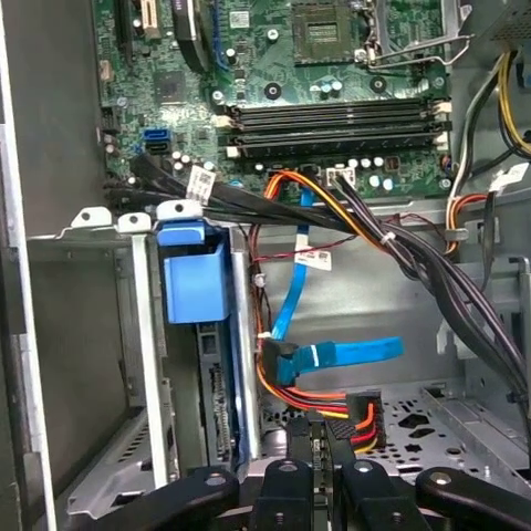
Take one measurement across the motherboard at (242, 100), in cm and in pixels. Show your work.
Real span ~ 23.9 cm
Endpoints: (101, 100), (446, 100)
Span in the image = 446 - 101 = 345 px
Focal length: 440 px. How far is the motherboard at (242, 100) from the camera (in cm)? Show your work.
Distance from the camera = focal length * real span / span in the image = 440 * 23.9 / 345 = 30.5 cm
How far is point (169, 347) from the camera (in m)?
0.177
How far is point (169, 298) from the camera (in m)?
0.169
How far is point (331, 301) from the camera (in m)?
0.333
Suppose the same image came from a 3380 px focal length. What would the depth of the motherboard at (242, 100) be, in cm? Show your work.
Distance from the camera = focal length * real span / span in the image = 3380 * 23.9 / 345 = 234.2 cm
